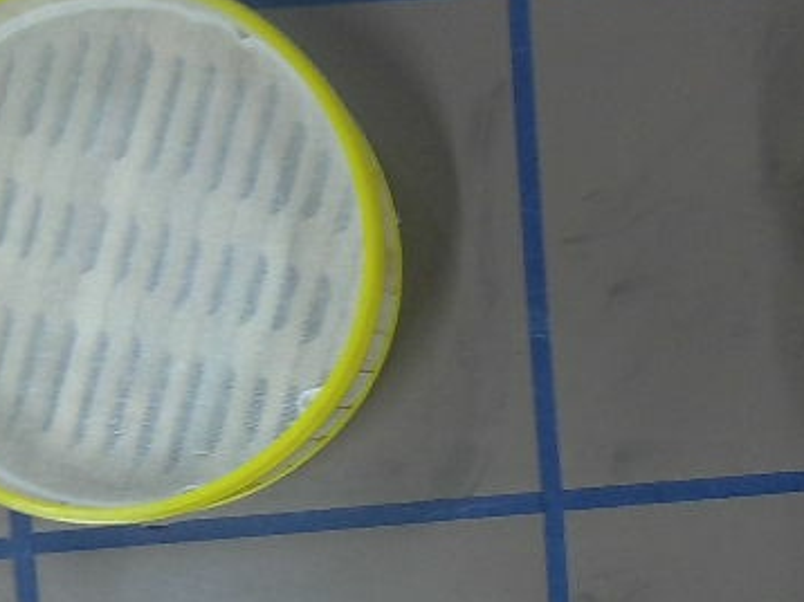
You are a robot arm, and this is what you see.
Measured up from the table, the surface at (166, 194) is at 3.8 cm.
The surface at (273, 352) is 3.6 cm above the table.
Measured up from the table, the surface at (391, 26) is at 0.0 cm.
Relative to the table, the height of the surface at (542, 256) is 0.0 cm.
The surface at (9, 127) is 4.1 cm above the table.
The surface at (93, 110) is 4.0 cm above the table.
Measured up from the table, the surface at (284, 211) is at 3.8 cm.
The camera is 47.9 cm above the table.
